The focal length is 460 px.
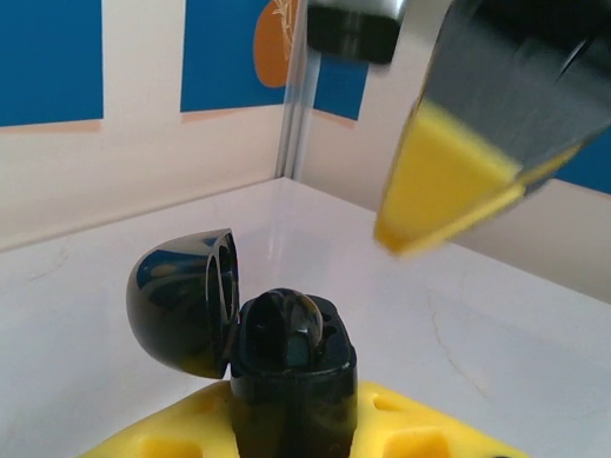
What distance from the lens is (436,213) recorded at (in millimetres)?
146

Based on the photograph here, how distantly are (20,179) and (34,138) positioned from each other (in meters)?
0.05

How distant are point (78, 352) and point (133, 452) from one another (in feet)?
1.17

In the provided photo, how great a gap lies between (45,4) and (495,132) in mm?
509

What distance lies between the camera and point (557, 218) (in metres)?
0.69

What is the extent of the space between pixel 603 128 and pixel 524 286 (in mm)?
543

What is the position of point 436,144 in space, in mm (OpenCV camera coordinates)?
(38, -25, 138)

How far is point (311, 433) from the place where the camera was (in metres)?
0.07

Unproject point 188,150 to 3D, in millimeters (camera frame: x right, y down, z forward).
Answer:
(-181, -122, 713)

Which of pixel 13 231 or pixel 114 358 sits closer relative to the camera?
pixel 114 358

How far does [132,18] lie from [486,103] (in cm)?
54.0

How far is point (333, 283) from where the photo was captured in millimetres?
555

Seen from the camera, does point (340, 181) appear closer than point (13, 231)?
No

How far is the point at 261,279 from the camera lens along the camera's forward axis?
53.3cm

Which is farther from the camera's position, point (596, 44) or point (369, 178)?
point (369, 178)

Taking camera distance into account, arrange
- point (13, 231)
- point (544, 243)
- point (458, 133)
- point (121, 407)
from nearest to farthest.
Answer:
point (458, 133) < point (121, 407) < point (13, 231) < point (544, 243)

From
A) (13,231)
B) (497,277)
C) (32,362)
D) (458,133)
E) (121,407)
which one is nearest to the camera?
(458,133)

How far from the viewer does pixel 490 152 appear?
0.13 m

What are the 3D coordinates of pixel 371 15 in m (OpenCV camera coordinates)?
(0.027, -0.086, 0.189)

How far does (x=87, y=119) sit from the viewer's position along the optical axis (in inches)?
21.87

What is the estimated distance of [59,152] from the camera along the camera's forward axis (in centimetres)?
53.9

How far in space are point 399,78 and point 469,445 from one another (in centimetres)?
77.0

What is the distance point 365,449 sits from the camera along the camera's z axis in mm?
65
